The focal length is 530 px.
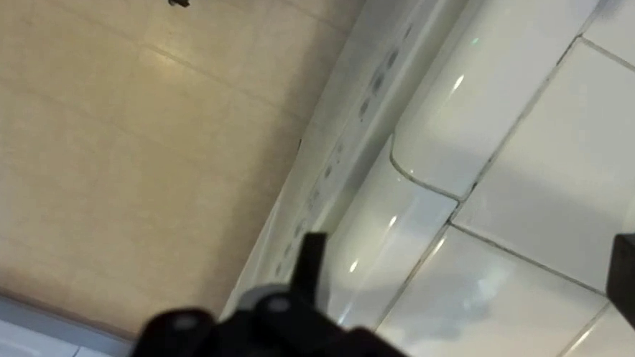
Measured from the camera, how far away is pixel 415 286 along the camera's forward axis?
1.009 feet

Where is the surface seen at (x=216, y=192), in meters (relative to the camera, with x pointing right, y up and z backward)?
(-0.273, -0.040, -1.478)

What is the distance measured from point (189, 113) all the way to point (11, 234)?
665 millimetres

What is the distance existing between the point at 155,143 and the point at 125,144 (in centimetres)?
7.8

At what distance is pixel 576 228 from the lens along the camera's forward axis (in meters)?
0.279

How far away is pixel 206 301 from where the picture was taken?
1651 mm

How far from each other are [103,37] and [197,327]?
133.8 centimetres

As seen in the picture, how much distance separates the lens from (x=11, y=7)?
129.9 cm

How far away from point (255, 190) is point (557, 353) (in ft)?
3.898

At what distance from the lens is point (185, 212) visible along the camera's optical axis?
151.2 cm

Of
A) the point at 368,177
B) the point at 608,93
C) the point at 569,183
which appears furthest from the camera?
the point at 368,177

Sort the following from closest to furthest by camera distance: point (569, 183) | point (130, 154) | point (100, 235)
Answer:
point (569, 183) → point (130, 154) → point (100, 235)

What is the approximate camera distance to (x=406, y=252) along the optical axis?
0.296 meters

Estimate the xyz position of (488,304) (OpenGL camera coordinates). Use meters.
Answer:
(0.104, -0.077, -0.309)

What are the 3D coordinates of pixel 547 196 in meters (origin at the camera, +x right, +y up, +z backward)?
(0.123, -0.010, -0.272)

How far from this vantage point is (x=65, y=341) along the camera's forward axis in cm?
159.8

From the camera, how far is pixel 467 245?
0.291 metres

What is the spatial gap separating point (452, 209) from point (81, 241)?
4.945 feet

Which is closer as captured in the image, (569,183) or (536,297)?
(569,183)

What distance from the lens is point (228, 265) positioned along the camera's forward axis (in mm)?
1586

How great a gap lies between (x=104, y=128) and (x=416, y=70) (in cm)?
126.5

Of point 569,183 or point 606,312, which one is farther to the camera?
point 606,312

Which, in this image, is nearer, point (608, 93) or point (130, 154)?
point (608, 93)
